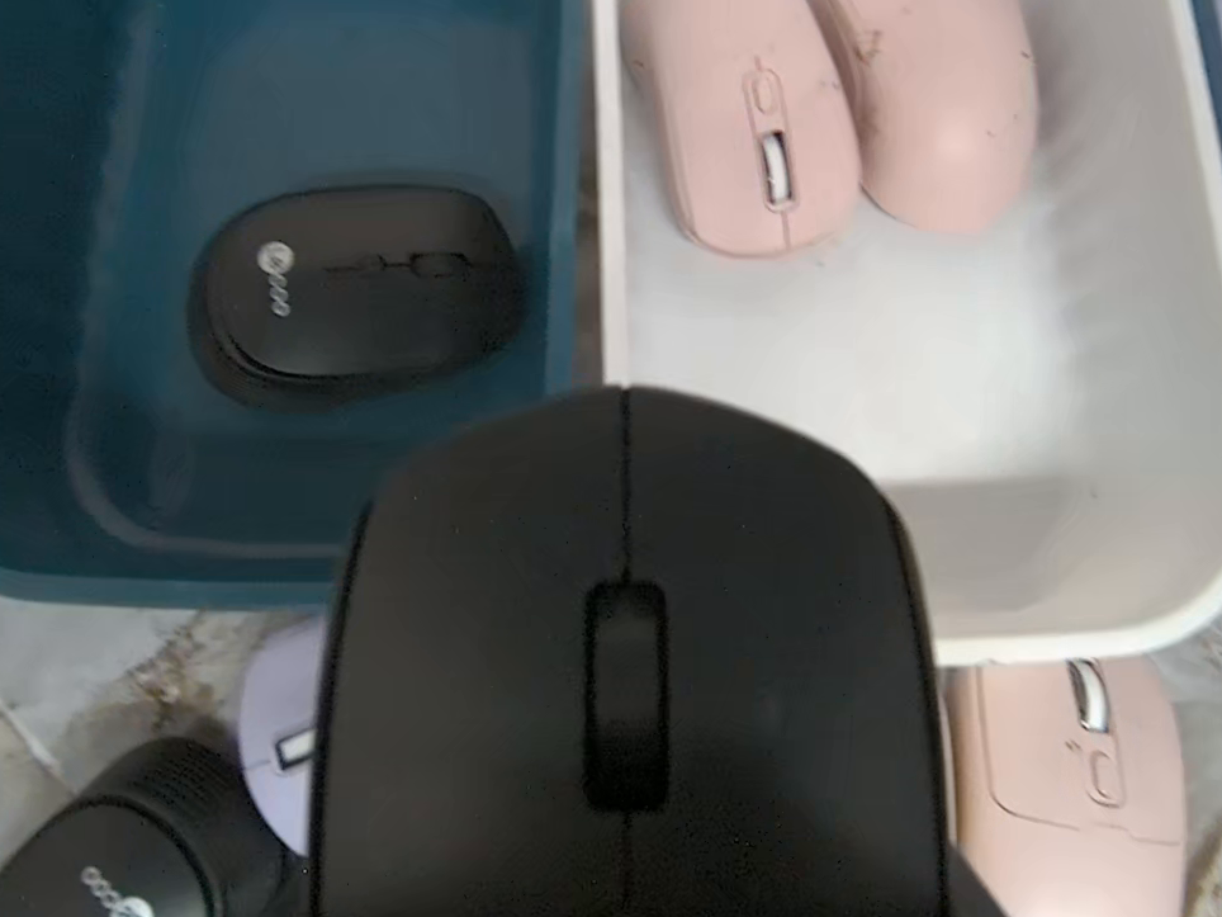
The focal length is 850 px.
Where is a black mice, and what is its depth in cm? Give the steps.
Location: (354, 291)
Opposite edges: (189, 325), (515, 260)
Size in the image = sqrt((515 - 189)**2 + (325 - 260)**2) = 332 px
Real size ~ 9.2 cm
Distance = focal length * real size / size in the image = 850 * 9.2 / 332 = 23.6 cm
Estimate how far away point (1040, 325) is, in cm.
27.5
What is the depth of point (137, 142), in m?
0.27
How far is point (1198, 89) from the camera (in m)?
0.22
